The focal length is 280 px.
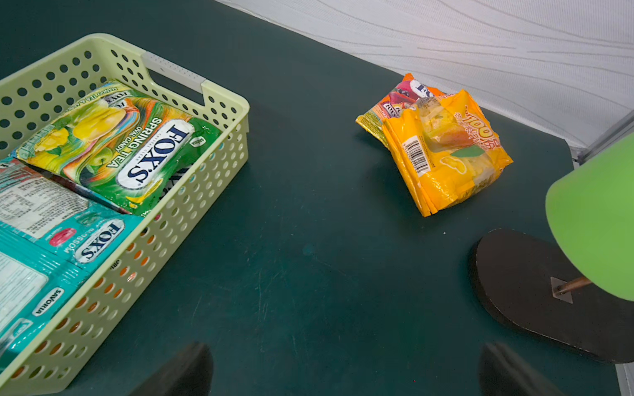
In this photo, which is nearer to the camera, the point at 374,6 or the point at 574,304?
the point at 574,304

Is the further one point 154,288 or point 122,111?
point 122,111

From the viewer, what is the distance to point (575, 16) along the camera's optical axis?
37.7cm

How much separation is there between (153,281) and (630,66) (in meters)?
0.701

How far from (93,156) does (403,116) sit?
1.176 feet

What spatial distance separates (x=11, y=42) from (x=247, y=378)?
564 millimetres

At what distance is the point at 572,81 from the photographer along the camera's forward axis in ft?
1.415

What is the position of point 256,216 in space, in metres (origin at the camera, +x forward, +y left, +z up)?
(0.353, 0.072, -0.021)

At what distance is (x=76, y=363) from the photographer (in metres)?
0.245

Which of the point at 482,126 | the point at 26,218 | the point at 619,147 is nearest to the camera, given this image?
the point at 619,147

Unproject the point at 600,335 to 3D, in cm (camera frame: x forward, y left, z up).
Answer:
(30.1, -33.3, -15.1)

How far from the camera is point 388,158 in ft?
1.408

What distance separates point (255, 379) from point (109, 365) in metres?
0.126

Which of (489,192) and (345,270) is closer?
(345,270)

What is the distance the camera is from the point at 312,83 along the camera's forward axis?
499mm

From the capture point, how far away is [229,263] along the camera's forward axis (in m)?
0.319

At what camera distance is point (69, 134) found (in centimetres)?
32.6

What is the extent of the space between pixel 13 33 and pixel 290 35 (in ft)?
1.392

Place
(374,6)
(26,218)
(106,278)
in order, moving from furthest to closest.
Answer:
(374,6)
(26,218)
(106,278)

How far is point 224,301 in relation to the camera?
29.7 centimetres

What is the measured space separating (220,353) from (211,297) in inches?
2.06

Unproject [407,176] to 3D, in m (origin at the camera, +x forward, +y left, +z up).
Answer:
(0.363, -0.121, 0.026)

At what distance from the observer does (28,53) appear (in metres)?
0.449
